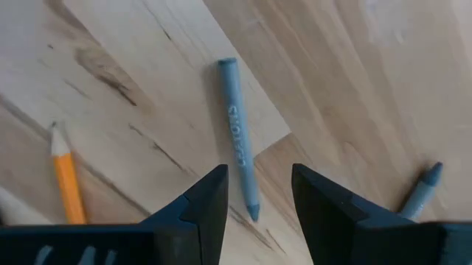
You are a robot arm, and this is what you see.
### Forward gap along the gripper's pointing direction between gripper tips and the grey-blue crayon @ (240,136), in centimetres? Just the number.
1.1

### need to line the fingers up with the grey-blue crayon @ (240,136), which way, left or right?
left

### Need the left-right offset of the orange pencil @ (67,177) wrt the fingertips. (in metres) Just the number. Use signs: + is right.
-0.094

